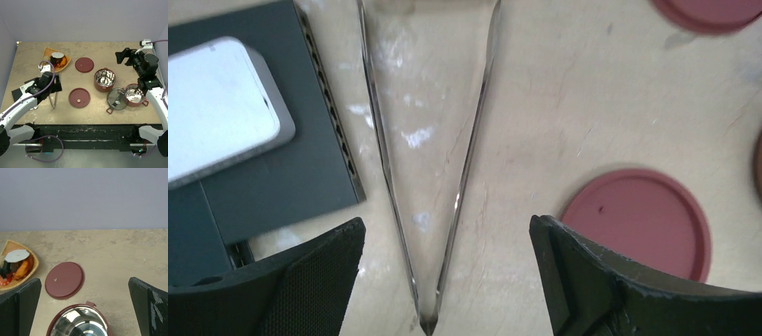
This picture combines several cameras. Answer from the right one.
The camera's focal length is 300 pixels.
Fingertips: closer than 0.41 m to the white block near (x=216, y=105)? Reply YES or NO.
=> YES
